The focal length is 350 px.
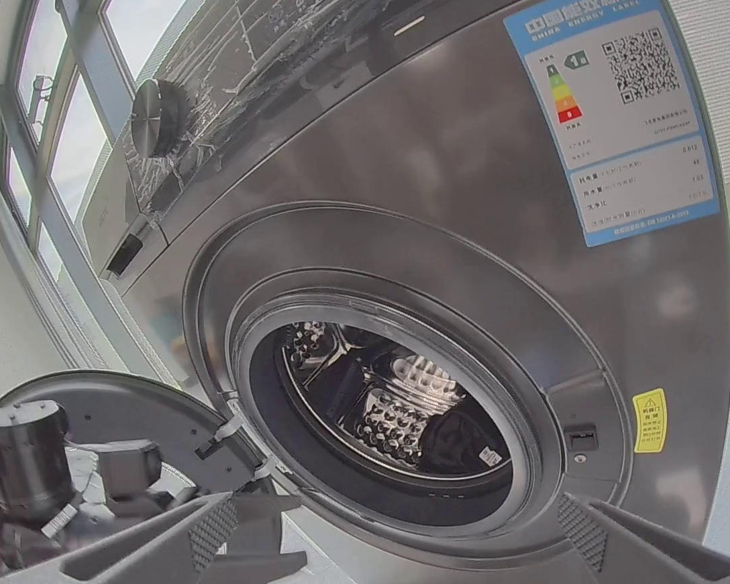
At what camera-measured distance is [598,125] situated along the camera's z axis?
0.405ft

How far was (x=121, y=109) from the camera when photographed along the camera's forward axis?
1.15m

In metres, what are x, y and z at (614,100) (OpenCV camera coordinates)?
(0.102, -0.083, 0.116)

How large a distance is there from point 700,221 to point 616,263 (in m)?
0.04

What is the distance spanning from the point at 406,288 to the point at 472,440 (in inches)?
13.57

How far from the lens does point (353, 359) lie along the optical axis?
2.247ft

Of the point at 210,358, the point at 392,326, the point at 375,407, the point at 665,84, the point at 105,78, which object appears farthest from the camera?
the point at 105,78

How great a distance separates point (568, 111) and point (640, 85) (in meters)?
0.03

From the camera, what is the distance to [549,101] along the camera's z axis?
0.13m

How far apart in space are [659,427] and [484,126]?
0.669 feet

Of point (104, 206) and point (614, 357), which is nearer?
point (614, 357)

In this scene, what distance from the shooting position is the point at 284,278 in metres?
0.27

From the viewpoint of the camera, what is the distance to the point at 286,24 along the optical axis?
15.8 centimetres

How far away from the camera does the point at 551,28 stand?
0.376 ft

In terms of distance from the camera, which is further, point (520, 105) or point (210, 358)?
point (210, 358)

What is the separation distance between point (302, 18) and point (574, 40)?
0.13m

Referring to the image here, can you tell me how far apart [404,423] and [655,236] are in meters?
0.56

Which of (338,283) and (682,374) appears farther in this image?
(338,283)

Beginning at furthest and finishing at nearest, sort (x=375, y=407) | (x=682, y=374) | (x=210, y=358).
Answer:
(x=375, y=407) > (x=210, y=358) > (x=682, y=374)

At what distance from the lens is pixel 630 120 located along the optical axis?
0.12 metres

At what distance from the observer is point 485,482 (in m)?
0.35

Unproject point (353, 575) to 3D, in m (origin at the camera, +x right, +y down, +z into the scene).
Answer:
(-0.032, 0.562, 0.565)

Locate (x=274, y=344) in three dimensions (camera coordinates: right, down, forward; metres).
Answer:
(-0.101, 0.057, 0.381)
